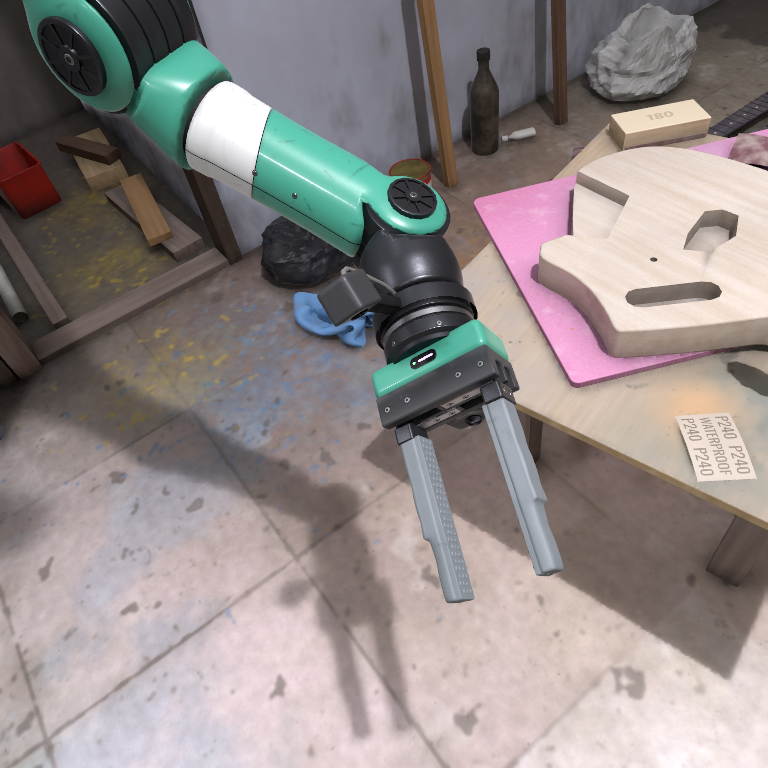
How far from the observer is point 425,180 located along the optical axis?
57.29 inches

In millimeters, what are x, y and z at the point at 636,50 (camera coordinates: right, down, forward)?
(647, -854, 1601)

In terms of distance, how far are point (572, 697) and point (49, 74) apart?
234.9cm

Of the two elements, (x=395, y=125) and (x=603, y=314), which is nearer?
(x=603, y=314)

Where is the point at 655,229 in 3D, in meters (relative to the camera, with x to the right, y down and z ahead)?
(0.312, -0.177, 0.717)

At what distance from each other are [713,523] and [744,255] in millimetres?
423

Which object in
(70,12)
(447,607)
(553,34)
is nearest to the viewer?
(70,12)

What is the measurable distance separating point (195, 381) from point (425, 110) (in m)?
0.90

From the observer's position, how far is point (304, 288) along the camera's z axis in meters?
1.38

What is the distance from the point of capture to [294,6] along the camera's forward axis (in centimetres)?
124.0

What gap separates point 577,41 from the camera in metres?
1.76

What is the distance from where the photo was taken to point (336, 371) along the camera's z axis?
1.21m

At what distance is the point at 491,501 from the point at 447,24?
1.15 meters

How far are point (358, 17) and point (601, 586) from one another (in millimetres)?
1214

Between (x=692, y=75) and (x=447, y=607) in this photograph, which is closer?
(x=447, y=607)

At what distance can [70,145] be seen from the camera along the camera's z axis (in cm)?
184.8

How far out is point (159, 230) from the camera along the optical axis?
152.6cm

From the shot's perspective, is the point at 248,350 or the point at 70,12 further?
the point at 248,350

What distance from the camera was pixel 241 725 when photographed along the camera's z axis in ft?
2.68

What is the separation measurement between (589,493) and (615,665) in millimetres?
252

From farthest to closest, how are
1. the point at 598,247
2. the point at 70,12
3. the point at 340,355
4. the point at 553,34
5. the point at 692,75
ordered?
the point at 692,75 → the point at 553,34 → the point at 340,355 → the point at 598,247 → the point at 70,12

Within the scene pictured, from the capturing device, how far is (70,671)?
0.89 meters

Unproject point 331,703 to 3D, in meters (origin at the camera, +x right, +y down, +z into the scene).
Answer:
(-0.069, 0.418, 0.818)
